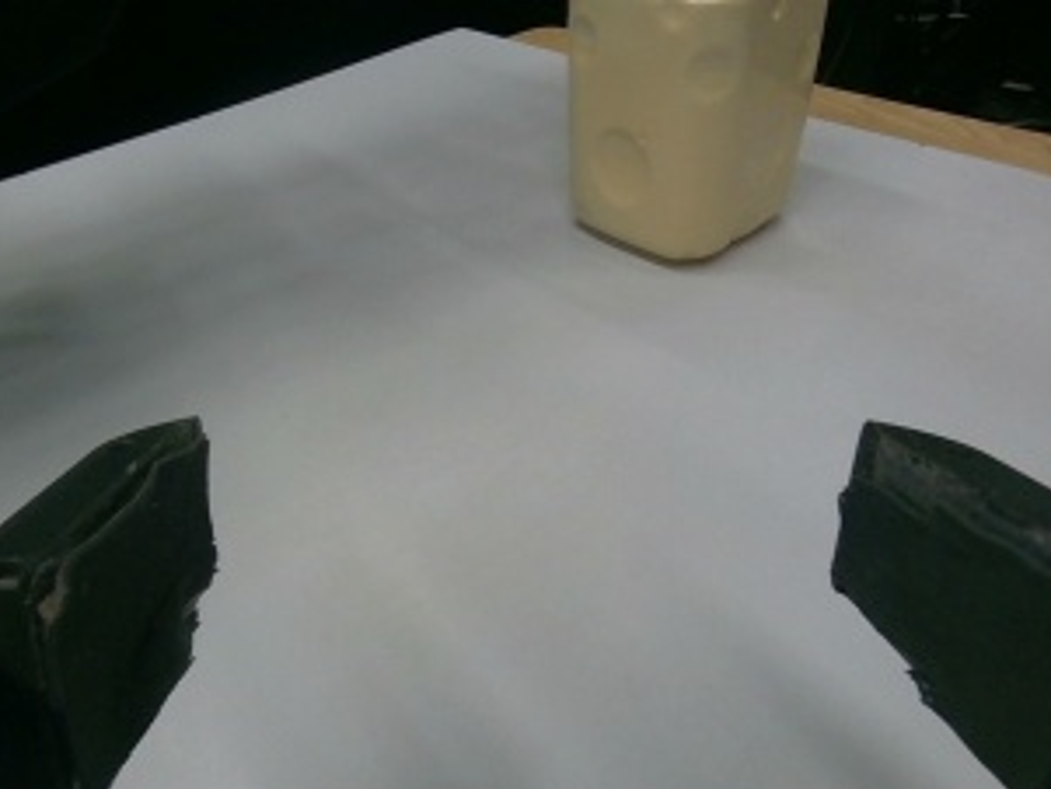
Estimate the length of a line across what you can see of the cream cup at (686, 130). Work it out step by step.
Real span: about 9.6 cm
Edges: (570, 130), (801, 130)
Apparent span = 801 - 570 = 231 px
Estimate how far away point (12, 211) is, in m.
0.465
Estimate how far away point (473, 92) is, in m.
0.526
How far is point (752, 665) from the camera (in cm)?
19.3
